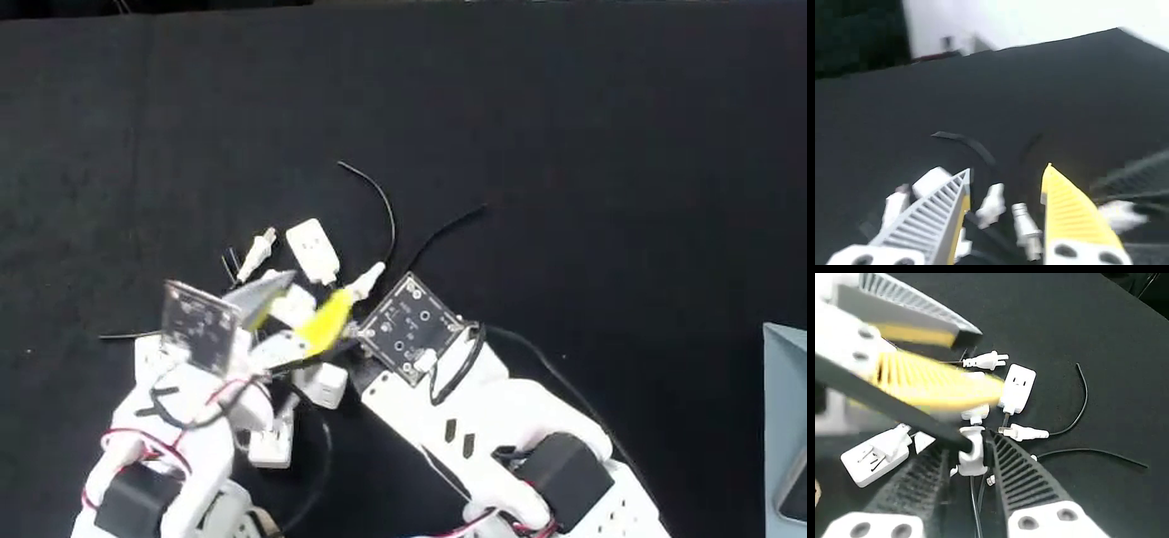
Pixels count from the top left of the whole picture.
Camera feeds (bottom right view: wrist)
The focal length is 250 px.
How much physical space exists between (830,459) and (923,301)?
179 millimetres

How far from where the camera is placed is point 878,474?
0.696 ft

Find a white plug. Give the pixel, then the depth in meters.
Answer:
(977, 456), 0.123 meters

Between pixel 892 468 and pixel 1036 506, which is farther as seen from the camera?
pixel 892 468

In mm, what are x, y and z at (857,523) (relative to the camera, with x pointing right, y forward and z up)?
(-38, 73, -35)

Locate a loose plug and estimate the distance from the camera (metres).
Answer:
(986, 360), 0.277 metres

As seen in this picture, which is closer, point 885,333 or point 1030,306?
point 885,333

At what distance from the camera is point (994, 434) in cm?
12.9

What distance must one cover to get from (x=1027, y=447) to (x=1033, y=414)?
0.040 metres

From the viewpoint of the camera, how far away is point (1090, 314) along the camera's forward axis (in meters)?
0.371

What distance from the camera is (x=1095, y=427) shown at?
281mm

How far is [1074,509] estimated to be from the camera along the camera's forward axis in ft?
0.260

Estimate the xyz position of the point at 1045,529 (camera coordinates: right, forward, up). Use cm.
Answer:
(1.6, 7.3, -3.7)

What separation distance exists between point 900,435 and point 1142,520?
24.0 cm

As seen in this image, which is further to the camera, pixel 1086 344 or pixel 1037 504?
pixel 1086 344

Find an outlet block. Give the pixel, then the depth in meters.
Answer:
(1017, 386), 0.269 meters

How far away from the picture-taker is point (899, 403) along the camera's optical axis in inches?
3.08

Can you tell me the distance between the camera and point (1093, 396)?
0.302 meters

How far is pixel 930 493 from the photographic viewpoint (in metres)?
0.089
